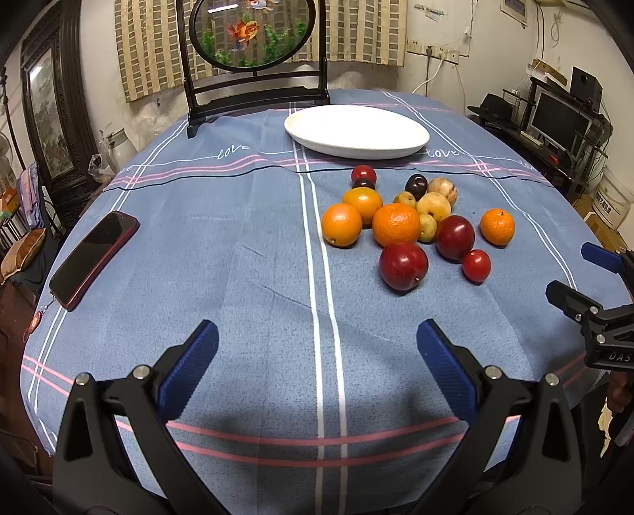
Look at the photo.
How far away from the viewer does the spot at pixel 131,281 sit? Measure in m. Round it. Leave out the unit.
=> 0.20
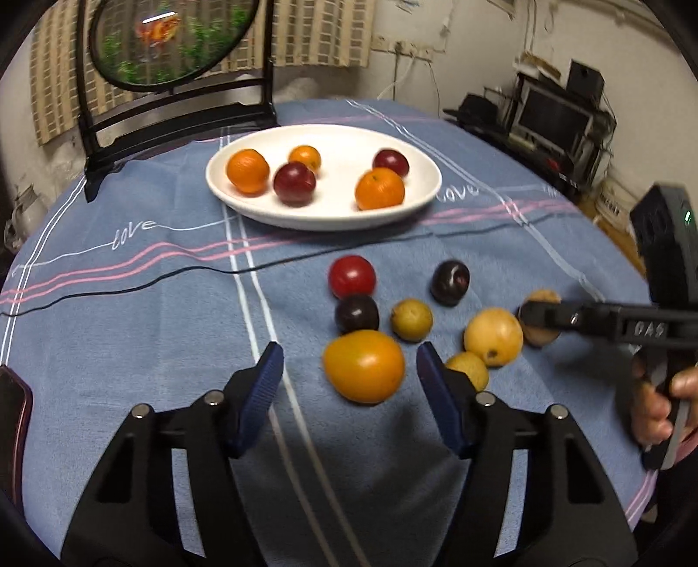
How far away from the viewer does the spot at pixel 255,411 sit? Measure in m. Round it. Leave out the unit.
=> 0.08
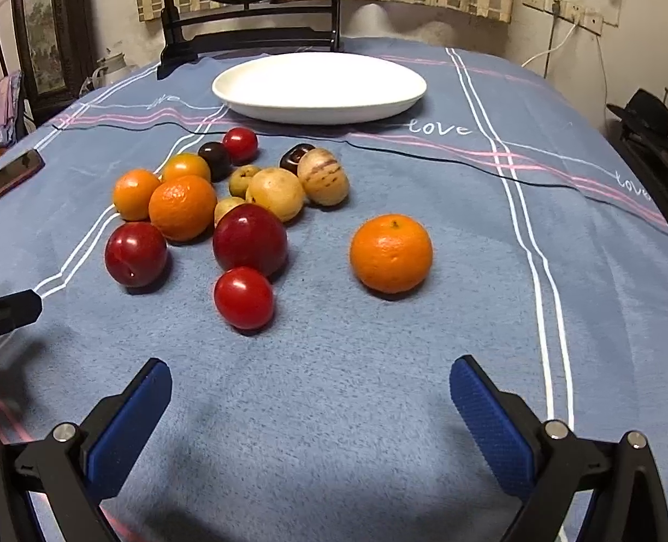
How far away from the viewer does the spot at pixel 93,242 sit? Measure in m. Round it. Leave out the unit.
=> 0.20
